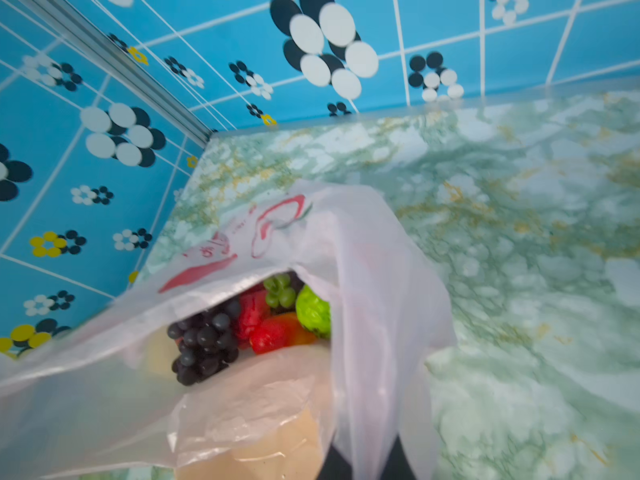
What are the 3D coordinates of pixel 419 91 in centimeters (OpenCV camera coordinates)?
(16.5, -22.8, 41.4)

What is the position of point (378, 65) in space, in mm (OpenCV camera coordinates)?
(94, -259, 408)

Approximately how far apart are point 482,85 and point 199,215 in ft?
1.891

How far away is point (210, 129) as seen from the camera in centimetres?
76.8

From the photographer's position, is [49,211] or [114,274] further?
[114,274]

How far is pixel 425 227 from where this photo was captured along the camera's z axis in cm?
32.3

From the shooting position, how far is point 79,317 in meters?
0.644

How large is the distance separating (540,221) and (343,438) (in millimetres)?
304

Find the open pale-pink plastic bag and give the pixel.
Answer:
(375, 286)

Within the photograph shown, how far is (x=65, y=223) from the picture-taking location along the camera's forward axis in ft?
2.014

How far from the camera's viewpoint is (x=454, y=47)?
338 mm

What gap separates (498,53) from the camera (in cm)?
31.9

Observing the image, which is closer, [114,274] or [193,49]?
[193,49]

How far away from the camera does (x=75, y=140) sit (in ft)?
1.997

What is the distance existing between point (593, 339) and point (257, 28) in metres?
0.577

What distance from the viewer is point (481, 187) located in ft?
0.995

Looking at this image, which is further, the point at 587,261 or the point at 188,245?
the point at 188,245

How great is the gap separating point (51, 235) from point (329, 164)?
55.6 cm
